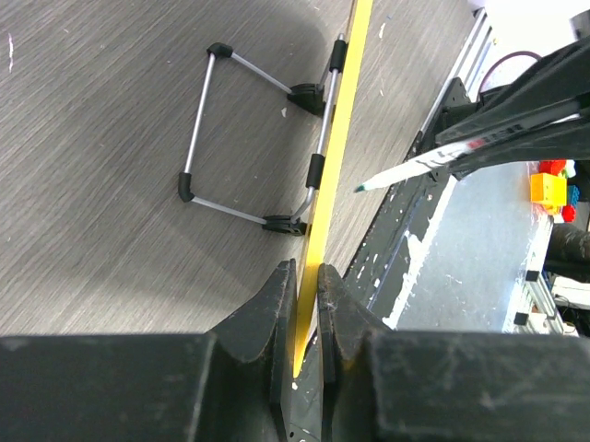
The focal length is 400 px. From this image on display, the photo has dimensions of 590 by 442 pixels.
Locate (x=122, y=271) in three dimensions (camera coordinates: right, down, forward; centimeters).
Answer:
(-13.8, 4.0, 32.3)

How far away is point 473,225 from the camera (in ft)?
2.375

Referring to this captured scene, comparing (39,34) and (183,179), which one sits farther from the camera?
(183,179)

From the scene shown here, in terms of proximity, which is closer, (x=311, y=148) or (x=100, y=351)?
(x=100, y=351)

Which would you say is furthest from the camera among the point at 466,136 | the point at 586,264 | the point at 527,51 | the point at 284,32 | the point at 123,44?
the point at 586,264

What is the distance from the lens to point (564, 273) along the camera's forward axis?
3.234m

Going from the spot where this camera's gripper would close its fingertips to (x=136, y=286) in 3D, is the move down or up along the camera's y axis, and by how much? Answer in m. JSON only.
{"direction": "down", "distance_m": 0.035}

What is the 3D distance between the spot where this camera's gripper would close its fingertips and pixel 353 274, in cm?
36.7

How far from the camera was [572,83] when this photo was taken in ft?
0.556

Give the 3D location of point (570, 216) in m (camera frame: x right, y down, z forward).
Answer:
(0.718, -0.011, 1.003)

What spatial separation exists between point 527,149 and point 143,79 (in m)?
0.293

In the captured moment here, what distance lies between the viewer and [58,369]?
32mm

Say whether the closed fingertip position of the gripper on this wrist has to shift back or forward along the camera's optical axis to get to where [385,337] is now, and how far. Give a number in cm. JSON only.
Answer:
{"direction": "back", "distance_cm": 11.6}

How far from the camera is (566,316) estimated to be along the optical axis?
3.460 metres

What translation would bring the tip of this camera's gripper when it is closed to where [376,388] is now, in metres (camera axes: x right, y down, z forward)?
(0.003, -0.005, -0.116)

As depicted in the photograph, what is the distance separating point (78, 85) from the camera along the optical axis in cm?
30.5

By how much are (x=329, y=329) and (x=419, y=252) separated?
1.803 ft

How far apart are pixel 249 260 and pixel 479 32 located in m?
0.684

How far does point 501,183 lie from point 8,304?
84.0 centimetres

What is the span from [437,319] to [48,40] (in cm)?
60.9

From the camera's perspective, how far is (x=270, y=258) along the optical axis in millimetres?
419

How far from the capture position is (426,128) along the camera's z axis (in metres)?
0.629

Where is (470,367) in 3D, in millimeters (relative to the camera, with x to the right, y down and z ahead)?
(14, 12, 31)

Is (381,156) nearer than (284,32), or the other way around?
(284,32)

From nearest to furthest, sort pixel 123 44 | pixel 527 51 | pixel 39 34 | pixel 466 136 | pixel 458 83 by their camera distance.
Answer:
pixel 466 136, pixel 39 34, pixel 123 44, pixel 458 83, pixel 527 51

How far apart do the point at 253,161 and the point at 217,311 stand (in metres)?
0.152

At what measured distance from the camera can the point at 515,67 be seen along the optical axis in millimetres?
838
